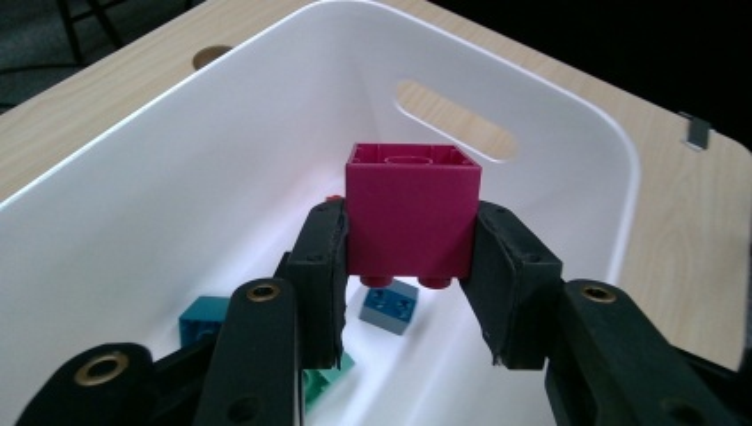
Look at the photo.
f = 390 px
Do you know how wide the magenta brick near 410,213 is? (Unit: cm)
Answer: 2.8 cm
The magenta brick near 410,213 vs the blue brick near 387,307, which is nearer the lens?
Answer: The magenta brick
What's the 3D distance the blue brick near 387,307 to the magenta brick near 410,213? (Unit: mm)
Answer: 165 mm
